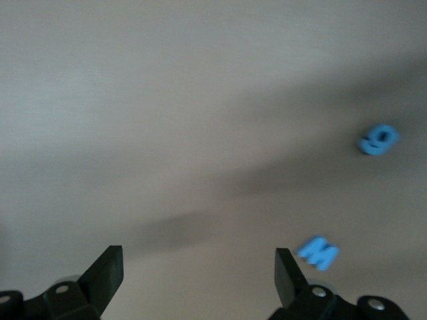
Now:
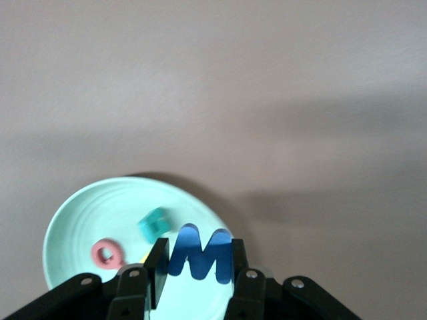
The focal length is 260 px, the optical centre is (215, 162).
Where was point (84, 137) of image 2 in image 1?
out of view
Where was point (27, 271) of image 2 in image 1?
out of view
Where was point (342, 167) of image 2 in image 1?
[11, 127]
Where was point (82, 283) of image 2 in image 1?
on the gripper
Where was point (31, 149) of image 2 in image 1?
out of view
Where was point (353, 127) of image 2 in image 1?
[4, 87]
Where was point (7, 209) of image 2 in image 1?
out of view
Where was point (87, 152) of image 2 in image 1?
out of view
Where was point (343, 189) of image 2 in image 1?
[20, 147]
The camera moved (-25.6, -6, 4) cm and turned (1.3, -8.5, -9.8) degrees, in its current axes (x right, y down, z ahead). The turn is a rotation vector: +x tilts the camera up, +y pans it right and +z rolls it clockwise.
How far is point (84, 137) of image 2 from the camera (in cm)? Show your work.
Same point in image 1: out of view, so can't triangulate
Depth by eye ≈ 25.0 cm
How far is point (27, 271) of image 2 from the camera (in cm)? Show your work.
Same point in image 1: out of view, so can't triangulate
Depth by eye ≈ 29.5 cm
